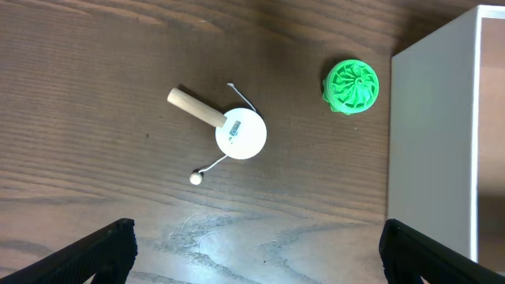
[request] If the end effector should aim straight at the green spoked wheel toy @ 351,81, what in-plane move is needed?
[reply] right: 9.2 centimeters, up: 1.8 centimeters
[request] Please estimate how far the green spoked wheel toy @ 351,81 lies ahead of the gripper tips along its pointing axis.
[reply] around 17.2 centimeters
